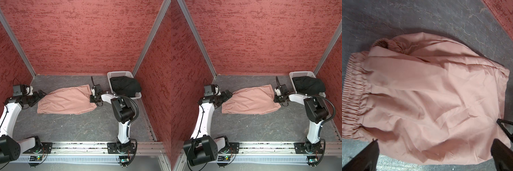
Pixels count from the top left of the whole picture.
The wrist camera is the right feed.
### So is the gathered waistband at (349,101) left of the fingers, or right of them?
Left.

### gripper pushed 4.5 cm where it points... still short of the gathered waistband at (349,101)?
Yes

